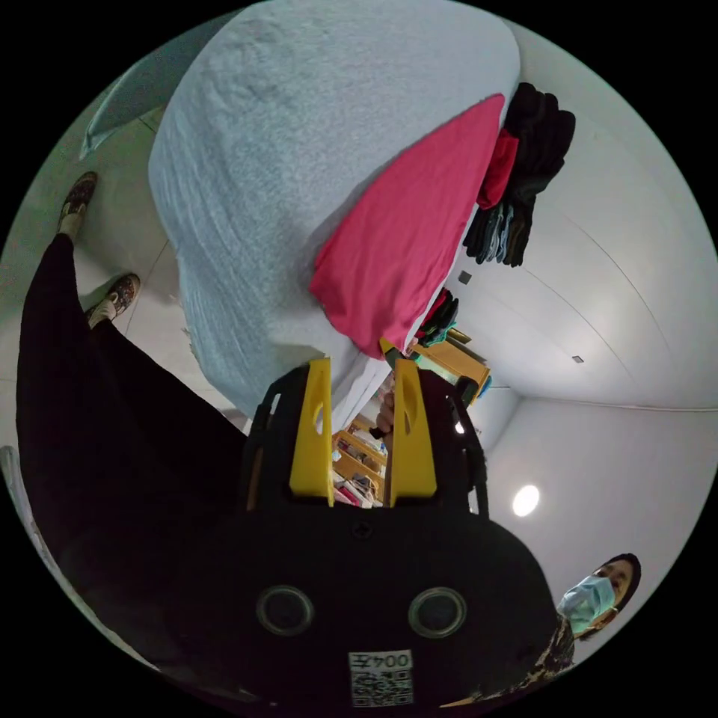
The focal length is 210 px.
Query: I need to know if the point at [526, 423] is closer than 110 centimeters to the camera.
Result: nope
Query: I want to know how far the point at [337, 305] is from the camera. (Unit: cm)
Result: 13.0 centimeters
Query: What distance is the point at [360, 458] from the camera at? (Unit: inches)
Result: 128.2 inches
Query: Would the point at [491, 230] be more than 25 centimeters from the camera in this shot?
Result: yep
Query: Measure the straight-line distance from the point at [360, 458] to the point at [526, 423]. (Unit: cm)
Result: 273.1 centimeters
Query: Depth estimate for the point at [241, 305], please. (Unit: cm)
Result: 8.5 centimeters
